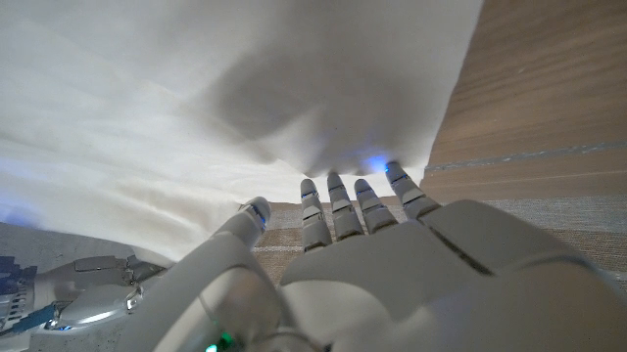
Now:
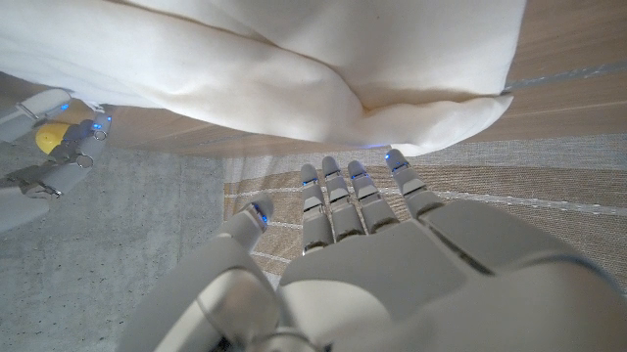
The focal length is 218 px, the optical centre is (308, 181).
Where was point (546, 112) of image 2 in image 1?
[538, 179]
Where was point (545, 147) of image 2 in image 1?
[535, 207]
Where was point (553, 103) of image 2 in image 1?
[547, 172]
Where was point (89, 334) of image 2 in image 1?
out of view
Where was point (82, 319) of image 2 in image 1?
out of view
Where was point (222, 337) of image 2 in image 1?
on the gripper
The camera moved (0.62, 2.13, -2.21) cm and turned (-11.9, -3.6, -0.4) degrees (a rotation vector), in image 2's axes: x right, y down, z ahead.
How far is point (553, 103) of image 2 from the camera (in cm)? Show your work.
Same point in image 1: (547, 172)
Lens distortion: small
Corrected for the turn = (547, 172) rotated by (11.9, 3.6, 0.4) degrees = (588, 125)
Shift in x = 588 − 553 = 35 px
Pixels from centre = 588 − 308 = 280 px
Depth = (focal length × move right − pixels from centre × move ahead) / shift = (218 × 0.62 − 280 × (-2.21)) / 35 = (135.16 − (-618.8)) / 35 = 753.96 / 35 = 21.5 cm
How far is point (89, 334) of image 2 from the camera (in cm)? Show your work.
Same point in image 1: out of view, so can't triangulate
Depth ≈ 70.2 cm
